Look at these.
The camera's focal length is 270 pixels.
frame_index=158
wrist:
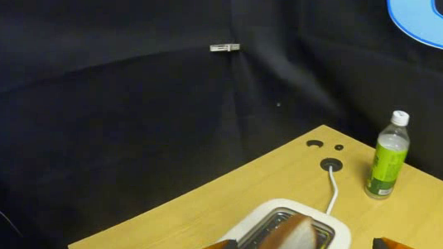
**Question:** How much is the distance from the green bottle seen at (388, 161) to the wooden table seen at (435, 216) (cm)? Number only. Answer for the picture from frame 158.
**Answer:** 17.9

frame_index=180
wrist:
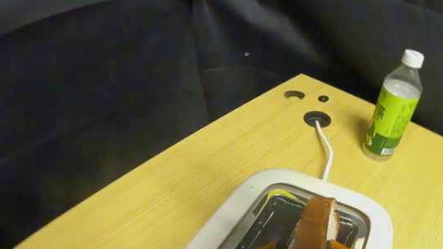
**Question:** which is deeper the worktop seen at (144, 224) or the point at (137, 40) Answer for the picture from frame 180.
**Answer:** point at (137, 40)

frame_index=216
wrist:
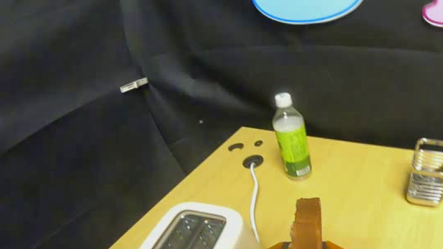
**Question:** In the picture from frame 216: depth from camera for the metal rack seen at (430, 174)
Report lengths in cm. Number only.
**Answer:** 34.7

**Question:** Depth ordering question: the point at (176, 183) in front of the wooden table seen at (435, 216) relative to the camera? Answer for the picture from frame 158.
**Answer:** No.

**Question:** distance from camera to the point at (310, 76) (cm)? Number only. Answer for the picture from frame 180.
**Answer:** 67.9

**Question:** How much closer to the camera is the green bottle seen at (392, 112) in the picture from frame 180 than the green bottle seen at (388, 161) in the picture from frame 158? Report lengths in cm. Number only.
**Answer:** 8.0

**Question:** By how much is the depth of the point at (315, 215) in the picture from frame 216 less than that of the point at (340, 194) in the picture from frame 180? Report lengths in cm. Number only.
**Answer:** 4.7

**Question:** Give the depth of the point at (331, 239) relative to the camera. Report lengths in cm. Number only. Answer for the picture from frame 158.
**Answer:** 24.1

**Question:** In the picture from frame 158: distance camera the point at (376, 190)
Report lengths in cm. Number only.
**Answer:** 45.9

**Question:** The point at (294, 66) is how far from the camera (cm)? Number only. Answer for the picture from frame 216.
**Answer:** 64.8

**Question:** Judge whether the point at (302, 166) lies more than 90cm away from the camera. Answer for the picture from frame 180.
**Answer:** No.

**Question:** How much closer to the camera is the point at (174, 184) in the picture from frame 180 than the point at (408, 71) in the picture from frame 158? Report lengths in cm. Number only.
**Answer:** 8.8

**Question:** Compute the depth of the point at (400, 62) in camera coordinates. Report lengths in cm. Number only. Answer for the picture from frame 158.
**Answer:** 51.2

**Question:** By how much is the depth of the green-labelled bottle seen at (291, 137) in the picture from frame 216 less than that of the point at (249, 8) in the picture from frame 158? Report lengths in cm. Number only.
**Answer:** 28.1

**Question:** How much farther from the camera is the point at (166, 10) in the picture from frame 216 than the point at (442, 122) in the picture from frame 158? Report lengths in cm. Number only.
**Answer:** 33.4

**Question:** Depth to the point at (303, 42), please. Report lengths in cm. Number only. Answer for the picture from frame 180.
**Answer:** 63.9

